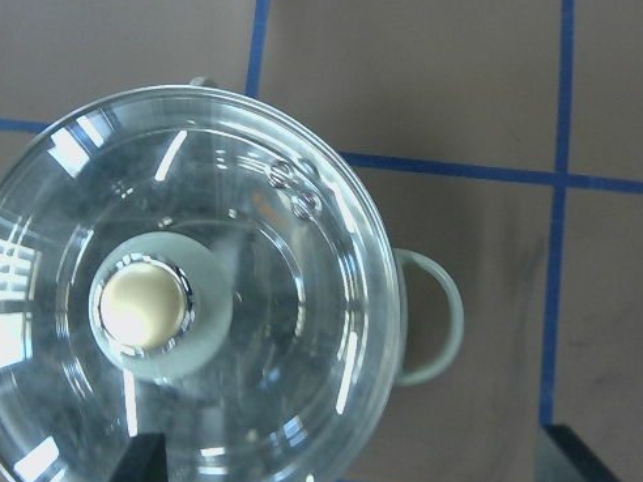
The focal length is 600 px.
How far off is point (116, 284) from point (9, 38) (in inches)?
13.07

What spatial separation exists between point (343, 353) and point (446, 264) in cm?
14.3

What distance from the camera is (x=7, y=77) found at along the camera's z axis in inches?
18.92

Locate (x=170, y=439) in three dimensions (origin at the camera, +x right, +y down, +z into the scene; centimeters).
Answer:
(-9.2, 12.1, 37.2)

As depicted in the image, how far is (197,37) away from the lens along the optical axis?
47.8cm

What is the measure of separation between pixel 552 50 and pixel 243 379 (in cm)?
34.0

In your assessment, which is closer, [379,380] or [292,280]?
[379,380]

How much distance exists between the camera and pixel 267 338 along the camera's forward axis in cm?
40.3

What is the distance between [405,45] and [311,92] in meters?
0.083

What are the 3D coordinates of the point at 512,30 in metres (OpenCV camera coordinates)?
(0.150, -0.165, 0.471)

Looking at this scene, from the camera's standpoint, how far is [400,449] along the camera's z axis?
450mm

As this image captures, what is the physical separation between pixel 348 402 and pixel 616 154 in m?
0.290

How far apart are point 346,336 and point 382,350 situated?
29mm

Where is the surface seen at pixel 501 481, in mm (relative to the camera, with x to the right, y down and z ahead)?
(129, 173, 446)

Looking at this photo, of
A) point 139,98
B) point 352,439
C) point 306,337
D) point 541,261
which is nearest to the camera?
point 352,439

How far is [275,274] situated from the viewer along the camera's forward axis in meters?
0.415

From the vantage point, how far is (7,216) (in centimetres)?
34.5

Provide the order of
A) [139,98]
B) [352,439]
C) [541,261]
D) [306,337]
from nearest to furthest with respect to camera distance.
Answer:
[352,439], [139,98], [306,337], [541,261]

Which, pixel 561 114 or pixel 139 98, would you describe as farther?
pixel 561 114

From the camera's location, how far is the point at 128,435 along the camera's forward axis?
368 mm

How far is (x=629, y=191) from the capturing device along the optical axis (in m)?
0.459

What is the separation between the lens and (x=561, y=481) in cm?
13.6
